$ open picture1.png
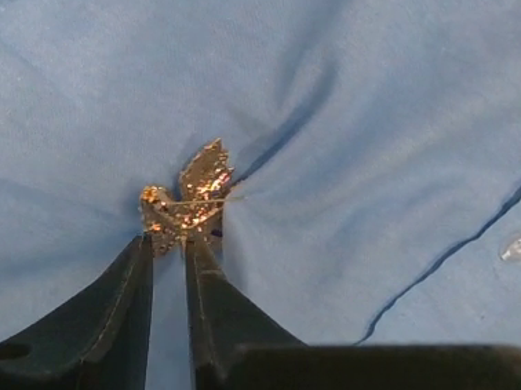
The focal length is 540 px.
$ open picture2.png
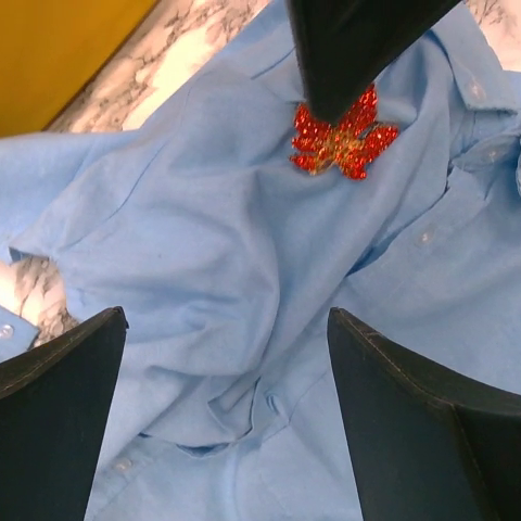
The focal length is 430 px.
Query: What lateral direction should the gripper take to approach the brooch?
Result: Right.
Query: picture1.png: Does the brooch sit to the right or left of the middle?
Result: Left.
